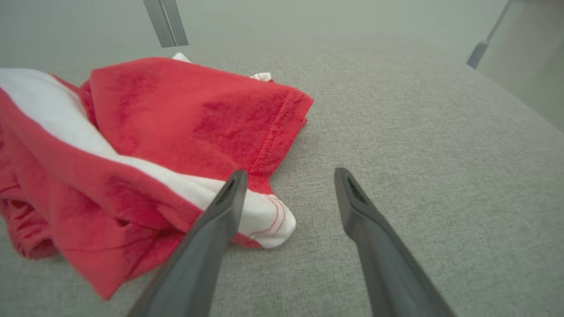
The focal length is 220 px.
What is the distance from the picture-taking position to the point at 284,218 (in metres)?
0.12

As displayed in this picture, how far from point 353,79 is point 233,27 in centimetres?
48.4

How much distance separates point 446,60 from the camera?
30.5 cm

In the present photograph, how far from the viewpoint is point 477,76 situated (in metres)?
0.27

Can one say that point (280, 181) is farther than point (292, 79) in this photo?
No

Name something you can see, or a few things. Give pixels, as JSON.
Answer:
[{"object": "garment", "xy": [176, 131]}]

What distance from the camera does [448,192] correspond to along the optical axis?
0.15 meters

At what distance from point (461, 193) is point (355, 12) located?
628mm

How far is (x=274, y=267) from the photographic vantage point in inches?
4.75

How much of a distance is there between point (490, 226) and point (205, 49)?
364 millimetres

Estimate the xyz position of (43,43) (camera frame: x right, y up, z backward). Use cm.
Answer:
(-64.3, 30.9, -54.0)

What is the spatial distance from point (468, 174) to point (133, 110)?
0.765ft

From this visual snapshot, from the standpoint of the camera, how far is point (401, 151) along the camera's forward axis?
0.17 meters

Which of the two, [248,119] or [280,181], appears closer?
[248,119]

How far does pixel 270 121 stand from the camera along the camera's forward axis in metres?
0.13

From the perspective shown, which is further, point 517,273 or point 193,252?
point 517,273

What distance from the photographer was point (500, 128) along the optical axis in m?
0.20

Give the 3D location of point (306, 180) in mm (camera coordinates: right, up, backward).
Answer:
(18, -16, -156)
